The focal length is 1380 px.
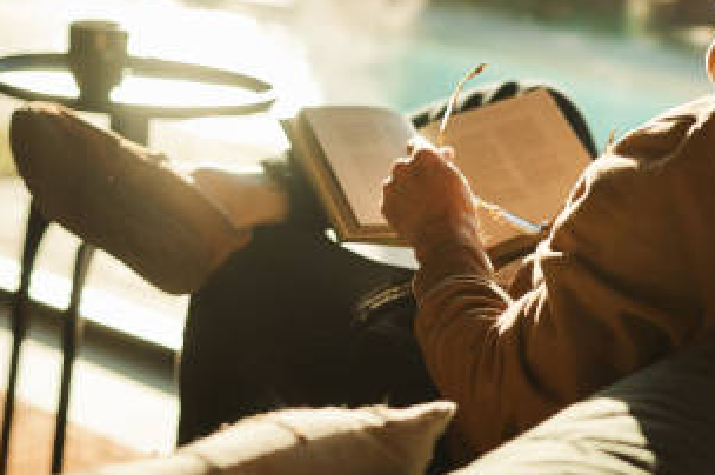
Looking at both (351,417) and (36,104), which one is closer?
(351,417)

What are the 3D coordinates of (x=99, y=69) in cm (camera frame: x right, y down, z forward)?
(-38, -25, 203)

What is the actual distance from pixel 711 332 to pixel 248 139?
4985mm

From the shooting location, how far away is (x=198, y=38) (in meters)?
6.49

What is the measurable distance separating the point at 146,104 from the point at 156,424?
33.7 inches

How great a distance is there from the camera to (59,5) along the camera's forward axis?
8.64m

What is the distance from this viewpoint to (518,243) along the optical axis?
1.73 m

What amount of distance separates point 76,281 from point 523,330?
0.99m

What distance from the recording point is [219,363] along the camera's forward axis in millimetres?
1813

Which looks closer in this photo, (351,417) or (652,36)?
(351,417)

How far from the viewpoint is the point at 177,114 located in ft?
6.60

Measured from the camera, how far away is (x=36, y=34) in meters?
8.01

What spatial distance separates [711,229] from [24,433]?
5.84 feet

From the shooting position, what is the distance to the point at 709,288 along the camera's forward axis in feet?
3.63

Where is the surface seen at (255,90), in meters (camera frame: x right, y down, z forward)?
(-0.17, -0.24, 2.25)

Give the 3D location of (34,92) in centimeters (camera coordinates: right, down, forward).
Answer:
(-48, -21, 205)

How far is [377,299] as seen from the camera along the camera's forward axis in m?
1.63

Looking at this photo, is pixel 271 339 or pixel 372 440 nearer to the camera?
pixel 372 440

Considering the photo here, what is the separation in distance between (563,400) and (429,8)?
8.12 m

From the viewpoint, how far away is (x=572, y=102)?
189cm

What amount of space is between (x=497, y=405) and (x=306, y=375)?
51cm

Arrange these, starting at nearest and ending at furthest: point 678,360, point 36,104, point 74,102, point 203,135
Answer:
point 678,360 < point 36,104 < point 74,102 < point 203,135

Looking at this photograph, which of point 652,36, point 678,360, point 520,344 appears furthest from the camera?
point 652,36
